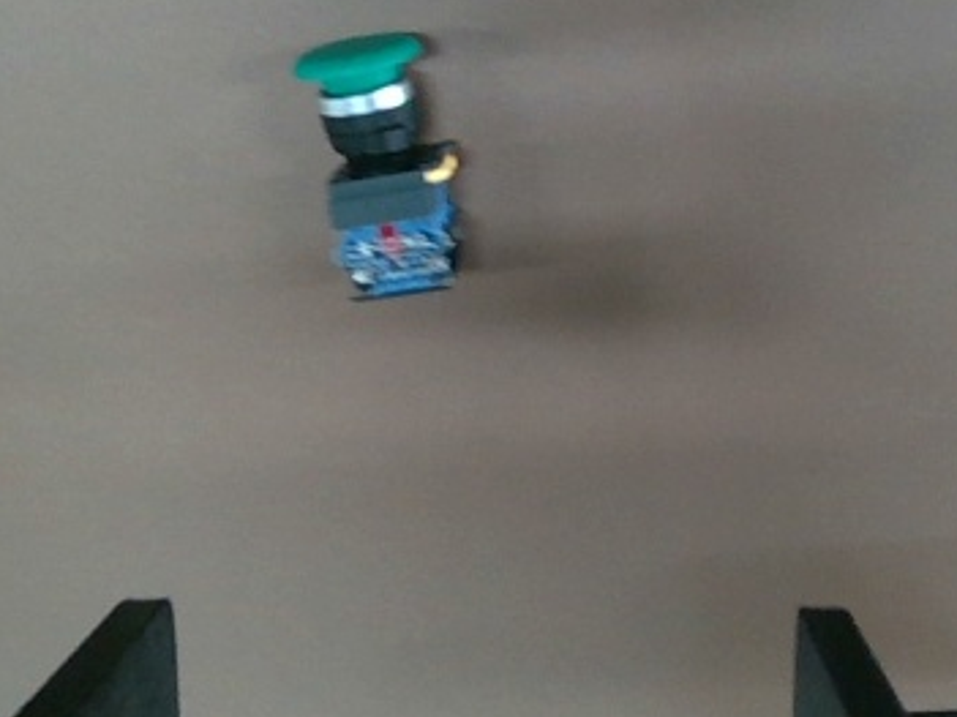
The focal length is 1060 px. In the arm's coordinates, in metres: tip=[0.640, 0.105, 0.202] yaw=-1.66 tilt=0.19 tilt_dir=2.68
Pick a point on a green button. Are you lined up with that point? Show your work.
Green button: at (383, 162)
Spot straight below the gripper: (568, 257)
Error right in the image ≈ -0.055 m
Error up in the image ≈ 0.037 m
Image right, in the arm's axes = (cos(yaw), sin(yaw)) = (cos(-1.66), sin(-1.66)) = (-0.089, -0.996)
Image up, in the arm's axes = (-sin(yaw), cos(yaw)) = (0.996, -0.089)
Move = error right * image right + error up * image up = -0.055 * (-0.089, -0.996) + 0.037 * (0.996, -0.089) = (0.042, 0.051) m
New position = tip + move = (0.640, 0.105) + (0.042, 0.051) = (0.682, 0.156) m
Length of the move = sqrt(0.042^2 + 0.051^2) = 0.066 m
Lined up (within 0.02 m)? 0.066 >= 0.02, so no
